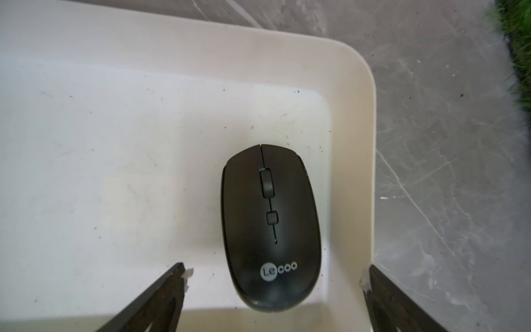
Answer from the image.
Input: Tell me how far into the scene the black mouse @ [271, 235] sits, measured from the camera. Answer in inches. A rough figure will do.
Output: The black mouse @ [271, 235] appears at a camera distance of 4 inches.
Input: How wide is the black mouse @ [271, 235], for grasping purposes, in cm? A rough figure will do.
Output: The true width of the black mouse @ [271, 235] is 5 centimeters.
